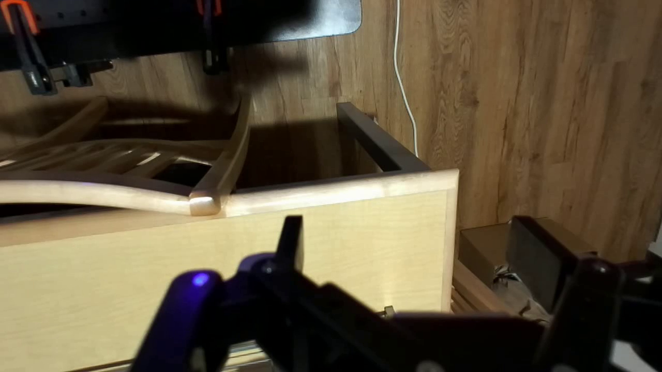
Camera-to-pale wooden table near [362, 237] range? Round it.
0.6 m.
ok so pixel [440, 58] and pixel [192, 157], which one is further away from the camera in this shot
Pixel [440, 58].
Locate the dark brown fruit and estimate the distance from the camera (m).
No dark brown fruit visible.
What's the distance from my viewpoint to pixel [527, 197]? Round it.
1.8 m.
